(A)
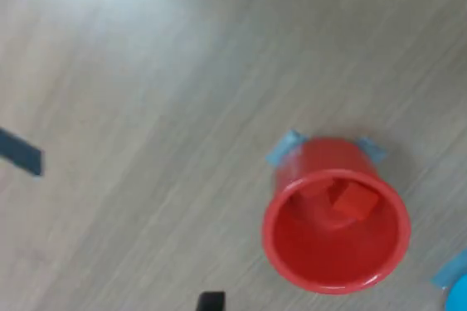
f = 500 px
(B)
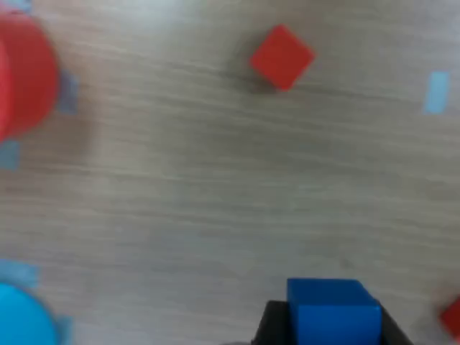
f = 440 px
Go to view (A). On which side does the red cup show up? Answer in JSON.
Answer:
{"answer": "right"}
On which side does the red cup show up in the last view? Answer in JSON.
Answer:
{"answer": "left"}
